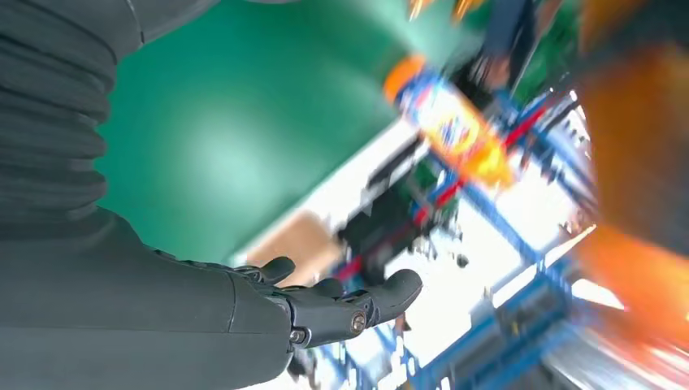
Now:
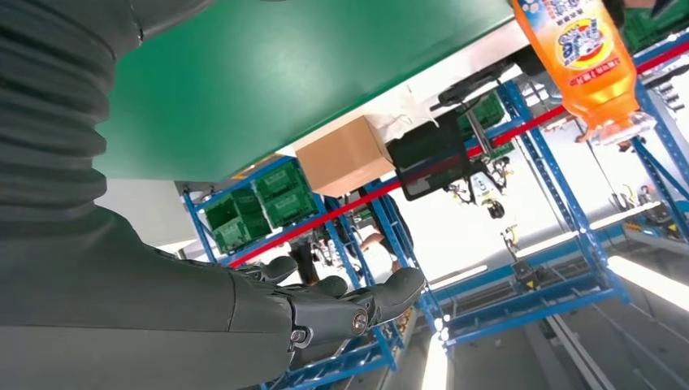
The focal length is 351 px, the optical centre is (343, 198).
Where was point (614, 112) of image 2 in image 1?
[499, 176]
